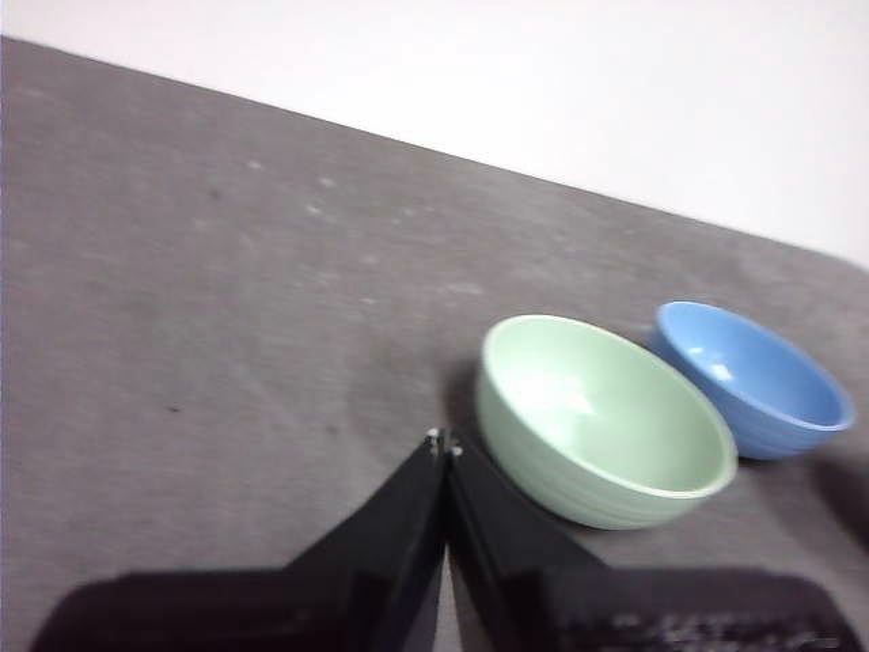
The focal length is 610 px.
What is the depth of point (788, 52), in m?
0.825
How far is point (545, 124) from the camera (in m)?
0.817
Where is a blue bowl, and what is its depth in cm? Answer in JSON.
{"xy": [755, 376], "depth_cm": 47.6}
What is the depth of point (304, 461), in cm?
28.7
